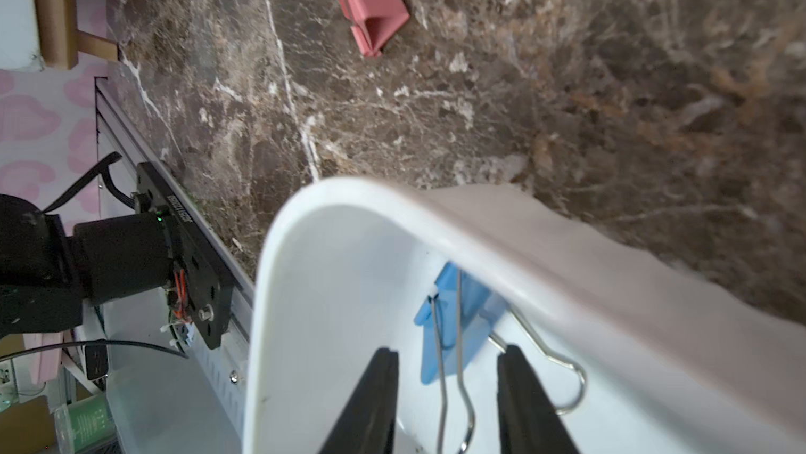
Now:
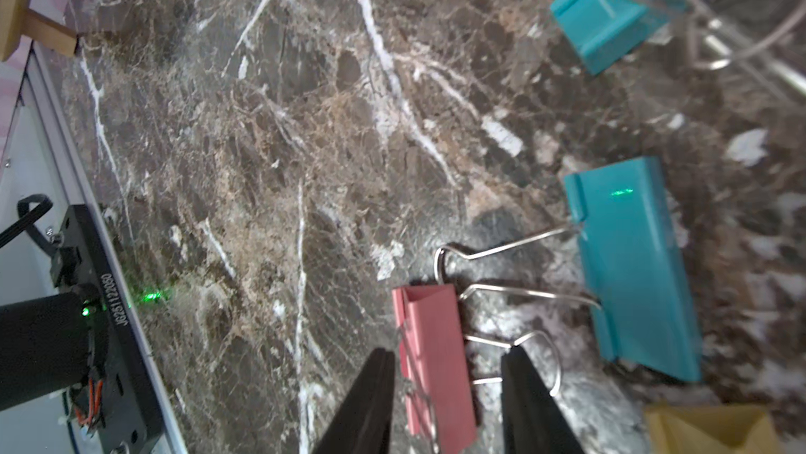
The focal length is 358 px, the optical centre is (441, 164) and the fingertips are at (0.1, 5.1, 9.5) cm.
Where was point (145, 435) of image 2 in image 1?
[220, 287]
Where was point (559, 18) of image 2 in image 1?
out of view
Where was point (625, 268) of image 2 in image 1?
out of view
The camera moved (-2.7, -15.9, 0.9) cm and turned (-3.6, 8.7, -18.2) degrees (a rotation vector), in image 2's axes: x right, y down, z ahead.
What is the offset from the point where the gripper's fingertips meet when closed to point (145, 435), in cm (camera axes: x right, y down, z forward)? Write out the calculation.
Same point in image 1: (220, 287)
Lens distortion: small
With the camera's turn undone = (220, 287) rotated by (3.6, -8.7, 18.2) degrees = (113, 184)
Shift in y = 184 - 435 = -251 px
Pixels from centre = 184 - 164 = 20 px
Depth = (focal length * move down - pixels from centre * move ahead) / shift = (358 * (-15.9) - 20 * 0.9) / (-251) = (-5692.2 - 18) / (-251) = -5710.2 / (-251) = 22.7 cm
Right of the camera ~ -18.8 cm
Down from the camera ~ 16.1 cm
Offset = (right, down, depth) - fingertips = (-18.8, 16.1, 22.7) - (0.1, 5.1, 9.5) = (-18.9, 11.0, 13.2) cm
Is that point where the fingertips would close? no
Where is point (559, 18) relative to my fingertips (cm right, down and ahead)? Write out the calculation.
Same point in image 1: out of view, so can't triangulate
Depth ~ 11.2 cm
Right of the camera ~ 3.7 cm
Down from the camera ~ -4.3 cm
Offset = (right, down, depth) - fingertips = (3.7, -4.3, 11.2) - (0.1, 5.1, 9.5) = (3.6, -9.4, 1.7) cm
Is that point where the fingertips would close? no
